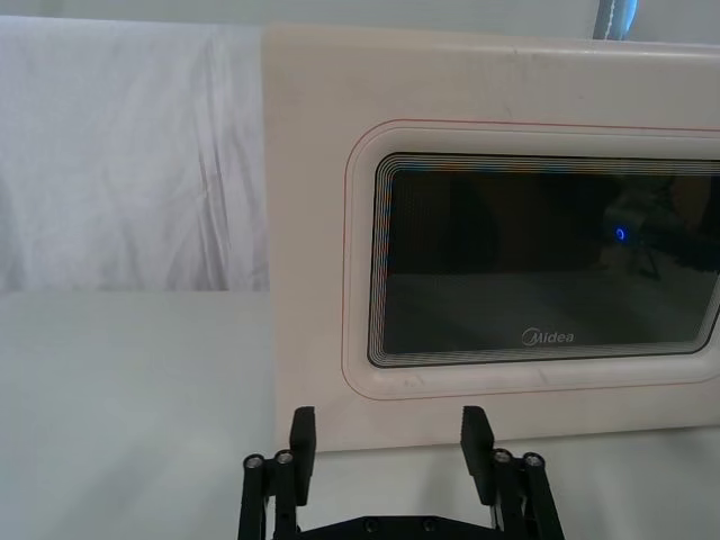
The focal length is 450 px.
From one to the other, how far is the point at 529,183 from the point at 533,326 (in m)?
0.090

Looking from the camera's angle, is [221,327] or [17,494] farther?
[221,327]

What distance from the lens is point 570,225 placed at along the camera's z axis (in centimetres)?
24.8

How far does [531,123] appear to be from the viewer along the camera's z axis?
217 mm

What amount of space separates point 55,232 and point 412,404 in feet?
1.783

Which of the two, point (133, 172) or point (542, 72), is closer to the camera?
point (542, 72)

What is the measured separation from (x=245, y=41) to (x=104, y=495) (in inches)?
18.81

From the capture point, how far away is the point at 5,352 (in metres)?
0.407

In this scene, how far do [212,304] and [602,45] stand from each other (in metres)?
0.439

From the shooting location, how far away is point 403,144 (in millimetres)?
213

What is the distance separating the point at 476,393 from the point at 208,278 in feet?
1.457

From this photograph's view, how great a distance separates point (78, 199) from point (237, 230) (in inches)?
7.96

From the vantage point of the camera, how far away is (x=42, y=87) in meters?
0.520

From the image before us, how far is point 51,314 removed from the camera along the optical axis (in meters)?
0.477

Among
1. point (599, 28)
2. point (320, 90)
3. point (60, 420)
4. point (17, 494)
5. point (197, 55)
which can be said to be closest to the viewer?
point (320, 90)

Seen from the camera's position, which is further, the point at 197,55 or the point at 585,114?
the point at 197,55

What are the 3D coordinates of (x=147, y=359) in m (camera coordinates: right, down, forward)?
(-0.196, 0.081, 0.405)

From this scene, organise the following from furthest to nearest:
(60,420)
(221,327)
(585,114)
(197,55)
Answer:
(197,55) → (221,327) → (60,420) → (585,114)

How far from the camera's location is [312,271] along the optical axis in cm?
23.1

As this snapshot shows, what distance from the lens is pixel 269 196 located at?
0.697 feet

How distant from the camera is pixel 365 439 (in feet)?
0.921

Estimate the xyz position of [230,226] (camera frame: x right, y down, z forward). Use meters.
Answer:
(-0.176, -0.059, 0.591)

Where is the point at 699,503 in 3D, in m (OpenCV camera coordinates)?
(0.202, 0.140, 0.267)
